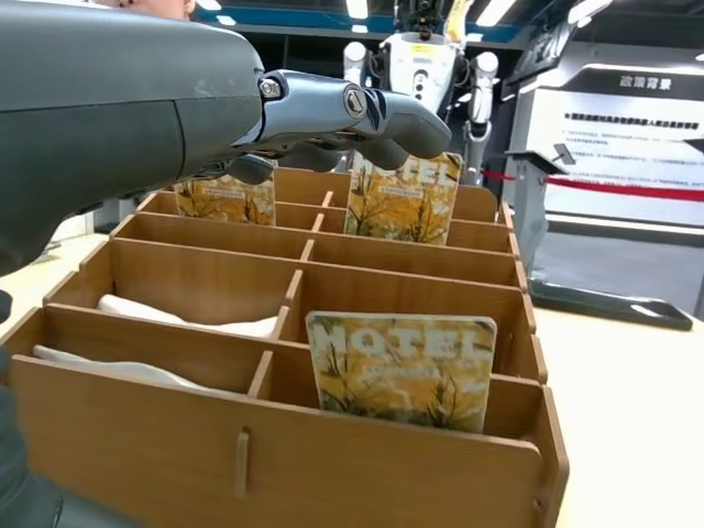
- lens-to-spot at x=409, y=462 distance (meters): 0.15
- the spot at x=106, y=331 camera range (meters): 0.17
- the spot at x=131, y=495 distance from the spot at x=216, y=491 (meters): 0.03
